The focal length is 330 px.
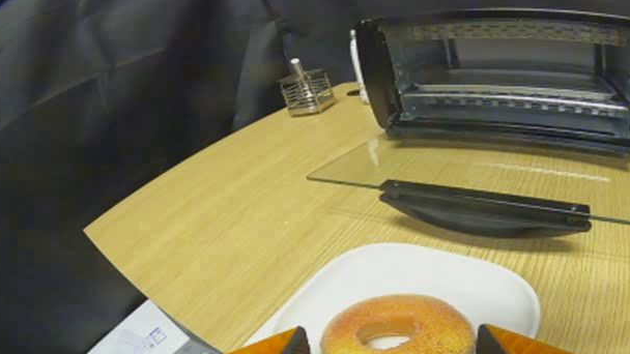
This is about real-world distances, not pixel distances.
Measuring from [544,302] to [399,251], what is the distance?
0.113m

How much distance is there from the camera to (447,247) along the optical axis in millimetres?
240

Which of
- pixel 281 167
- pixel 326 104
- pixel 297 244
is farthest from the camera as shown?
pixel 326 104

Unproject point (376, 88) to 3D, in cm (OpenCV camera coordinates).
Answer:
(7.4, -13.1, 41.0)

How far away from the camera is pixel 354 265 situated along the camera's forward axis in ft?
0.770

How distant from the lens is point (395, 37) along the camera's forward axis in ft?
1.265

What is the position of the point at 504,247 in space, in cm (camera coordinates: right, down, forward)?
(14.1, 6.0, 21.7)

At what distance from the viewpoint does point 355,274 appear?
0.744ft

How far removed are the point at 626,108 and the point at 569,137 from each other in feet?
0.258

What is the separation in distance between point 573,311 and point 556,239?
0.077m

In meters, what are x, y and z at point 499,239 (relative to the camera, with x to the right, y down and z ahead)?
(0.142, 0.054, 0.226)

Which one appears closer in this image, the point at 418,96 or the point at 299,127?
the point at 418,96

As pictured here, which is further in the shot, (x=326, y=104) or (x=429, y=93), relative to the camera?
(x=326, y=104)

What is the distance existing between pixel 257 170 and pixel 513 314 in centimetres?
42.2

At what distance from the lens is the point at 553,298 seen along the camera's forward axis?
15.8 cm

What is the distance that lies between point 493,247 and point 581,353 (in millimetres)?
119

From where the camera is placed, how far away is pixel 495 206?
19.9 centimetres

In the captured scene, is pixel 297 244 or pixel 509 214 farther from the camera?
pixel 297 244

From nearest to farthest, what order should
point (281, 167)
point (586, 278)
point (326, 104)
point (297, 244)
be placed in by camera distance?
point (586, 278) < point (297, 244) < point (281, 167) < point (326, 104)

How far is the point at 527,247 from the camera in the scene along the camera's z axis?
20.7cm

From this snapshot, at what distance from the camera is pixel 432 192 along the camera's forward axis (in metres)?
0.233

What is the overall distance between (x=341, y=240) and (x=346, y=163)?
17.1 cm

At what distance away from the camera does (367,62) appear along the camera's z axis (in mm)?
389
